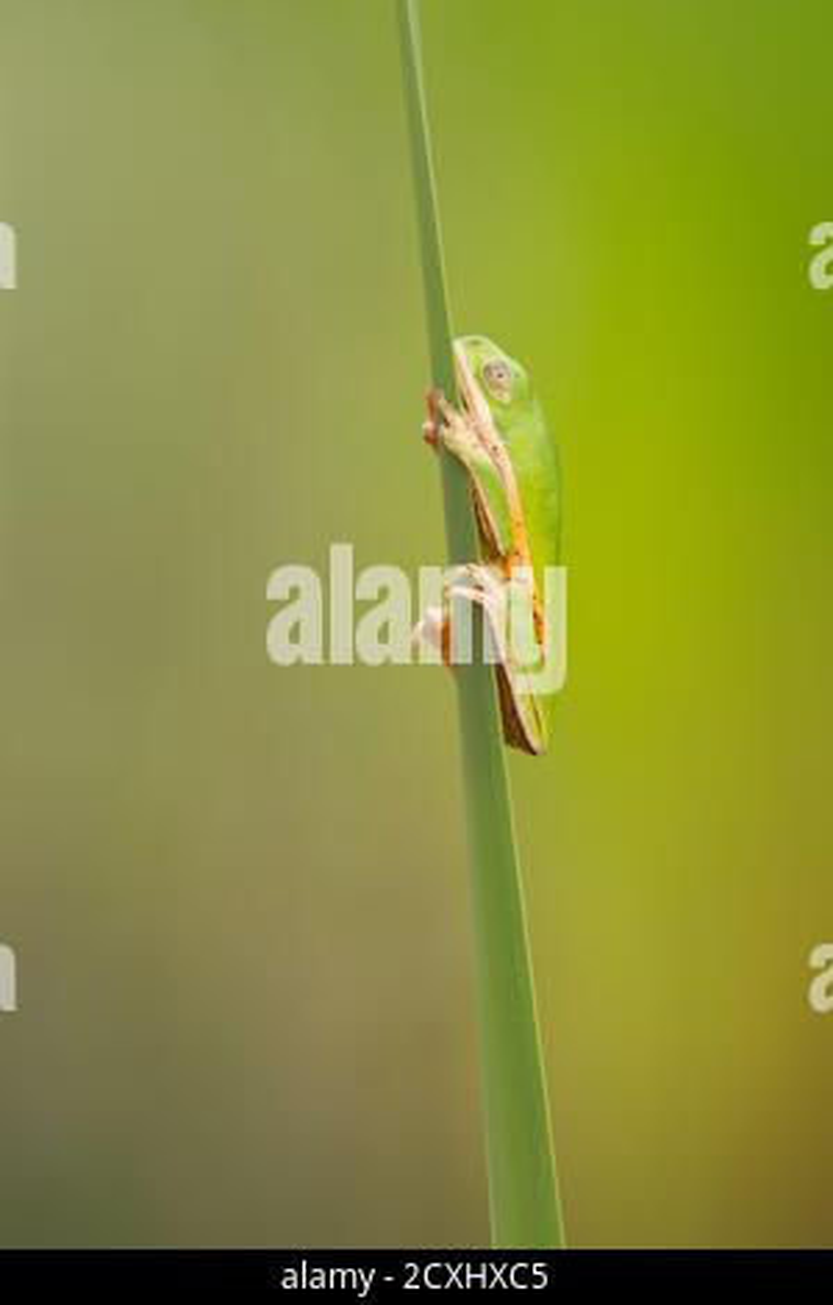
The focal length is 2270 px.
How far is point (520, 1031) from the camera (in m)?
0.173
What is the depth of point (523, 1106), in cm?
17.4
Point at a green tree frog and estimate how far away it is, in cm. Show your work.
Position in the image: (506, 531)
Edge pixels: (478, 337), (523, 748)
Span in pixels = √((523 - 478)² + (748 - 337)²) = 413 px
Actual span ≈ 4.2 cm
Depth = focal length × actual span / span in pixels = 2270 × 4.2 / 413 = 23.1 cm
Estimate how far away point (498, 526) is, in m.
0.224
